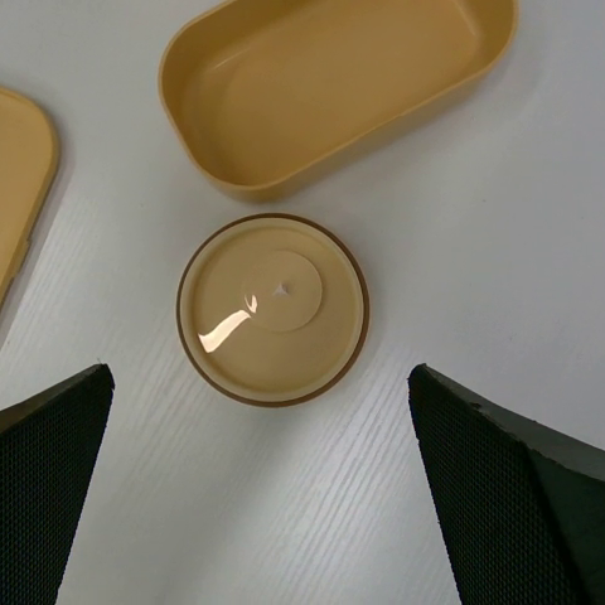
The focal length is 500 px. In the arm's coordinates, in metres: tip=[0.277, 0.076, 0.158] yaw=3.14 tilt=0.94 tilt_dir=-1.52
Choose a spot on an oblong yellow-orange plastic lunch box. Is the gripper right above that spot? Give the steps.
Oblong yellow-orange plastic lunch box: at (345, 76)
Going straight down, the gripper lands at: (275, 358)
Error right in the picture: about 0.041 m
Error up in the picture: about 0.169 m
Picture right, in the arm's axes = (cos(yaw), sin(yaw)) = (cos(3.14), sin(3.14)) = (-1.000, 0.002)
Picture up, in the arm's axes = (-sin(yaw), cos(yaw)) = (-0.002, -1.000)
Move = error right * picture right + error up * picture up = 0.041 * (-1.000, 0.002) + 0.169 * (-0.002, -1.000) = (-0.041, -0.169) m
Target = tip + move = (0.277, 0.076) + (-0.041, -0.169) = (0.236, -0.093) m
Length of the move = sqrt((-0.041)^2 + (-0.169)^2) = 0.174 m
Lined up (within 0.02 m)? 0.174 >= 0.02, so no
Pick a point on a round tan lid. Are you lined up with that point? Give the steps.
Round tan lid: at (272, 309)
Going straight down, the gripper lands at: (275, 358)
Error right in the picture: about -0.002 m
Error up in the picture: about 0.028 m
Picture right, in the arm's axes = (cos(yaw), sin(yaw)) = (cos(3.14), sin(3.14)) = (-1.000, 0.002)
Picture up, in the arm's axes = (-sin(yaw), cos(yaw)) = (-0.002, -1.000)
Move = error right * picture right + error up * picture up = -0.002 * (-1.000, 0.002) + 0.028 * (-0.002, -1.000) = (0.002, -0.028) m
Target = tip + move = (0.277, 0.076) + (0.002, -0.028) = (0.279, 0.048) m
Length of the move = sqrt(0.002^2 + (-0.028)^2) = 0.028 m
Lined up (within 0.02 m)? 0.028 >= 0.02, so no
